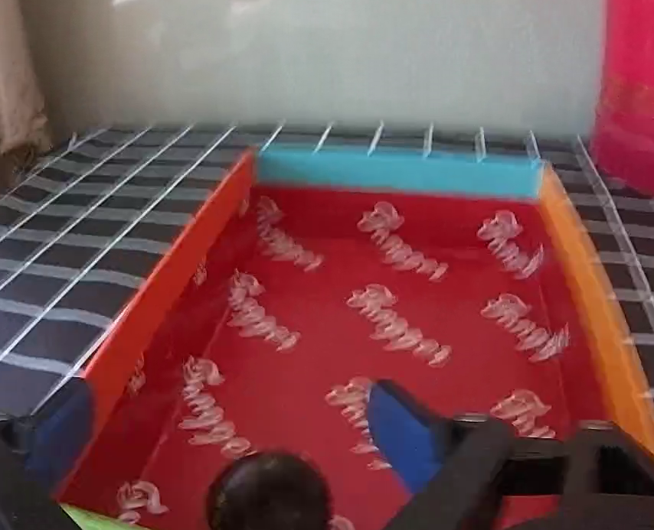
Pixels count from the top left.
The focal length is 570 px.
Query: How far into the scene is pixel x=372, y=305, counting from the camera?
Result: 11.1 in
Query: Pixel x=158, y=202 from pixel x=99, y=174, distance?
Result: 3.6 in
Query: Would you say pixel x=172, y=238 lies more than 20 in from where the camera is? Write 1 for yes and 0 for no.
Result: 0
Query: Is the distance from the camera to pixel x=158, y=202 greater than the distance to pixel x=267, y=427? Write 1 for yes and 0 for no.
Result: 1
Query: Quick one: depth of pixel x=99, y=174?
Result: 17.6 in
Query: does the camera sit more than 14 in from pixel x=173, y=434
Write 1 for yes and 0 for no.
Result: 0
